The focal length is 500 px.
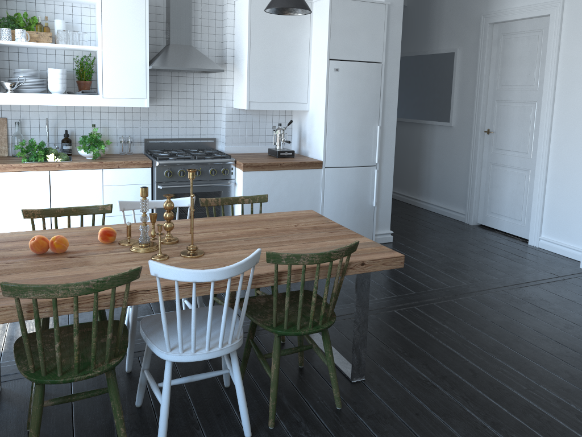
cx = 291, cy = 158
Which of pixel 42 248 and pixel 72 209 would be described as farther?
pixel 72 209

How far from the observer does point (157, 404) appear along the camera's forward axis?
2388 mm

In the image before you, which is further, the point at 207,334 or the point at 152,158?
the point at 152,158

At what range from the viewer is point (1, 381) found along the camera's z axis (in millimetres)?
2527

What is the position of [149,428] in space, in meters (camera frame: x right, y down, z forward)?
(-0.63, 1.19, 2.21)

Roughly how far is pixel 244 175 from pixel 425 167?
129 inches

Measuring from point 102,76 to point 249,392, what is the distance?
3.18 metres

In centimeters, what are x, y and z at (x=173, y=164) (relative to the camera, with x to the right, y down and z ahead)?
(-100, 5, 425)

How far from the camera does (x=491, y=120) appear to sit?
5.78 metres

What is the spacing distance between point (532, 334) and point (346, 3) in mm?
3050

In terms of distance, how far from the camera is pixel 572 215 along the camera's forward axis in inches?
190

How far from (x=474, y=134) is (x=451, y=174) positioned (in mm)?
658

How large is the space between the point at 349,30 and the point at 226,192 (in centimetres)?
185

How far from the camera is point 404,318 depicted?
339 centimetres

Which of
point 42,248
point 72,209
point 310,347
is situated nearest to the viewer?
point 42,248

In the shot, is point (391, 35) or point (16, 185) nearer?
point (16, 185)

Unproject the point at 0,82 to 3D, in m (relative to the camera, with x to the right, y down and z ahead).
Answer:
(-2.28, -0.60, 3.93)

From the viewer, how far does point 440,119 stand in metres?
6.45

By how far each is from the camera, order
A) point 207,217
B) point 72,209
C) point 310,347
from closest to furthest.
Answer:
1. point 310,347
2. point 72,209
3. point 207,217

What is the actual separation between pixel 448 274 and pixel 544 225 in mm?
1523

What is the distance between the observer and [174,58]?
440 cm

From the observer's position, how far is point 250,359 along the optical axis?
111 inches

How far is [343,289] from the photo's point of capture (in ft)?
12.7
